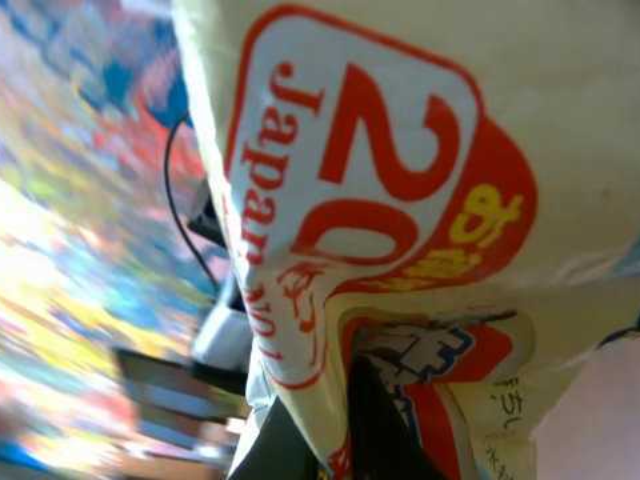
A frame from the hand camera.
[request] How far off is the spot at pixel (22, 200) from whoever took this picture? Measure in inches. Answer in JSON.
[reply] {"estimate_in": 48.2}
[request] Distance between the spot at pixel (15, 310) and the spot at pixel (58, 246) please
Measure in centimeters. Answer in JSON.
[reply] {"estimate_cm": 53.1}
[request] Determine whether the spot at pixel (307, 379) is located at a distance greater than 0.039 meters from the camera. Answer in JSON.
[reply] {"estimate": true}
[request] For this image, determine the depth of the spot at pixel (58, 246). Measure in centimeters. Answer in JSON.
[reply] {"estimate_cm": 138.4}
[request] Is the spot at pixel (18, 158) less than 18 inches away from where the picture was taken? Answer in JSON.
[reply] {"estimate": false}
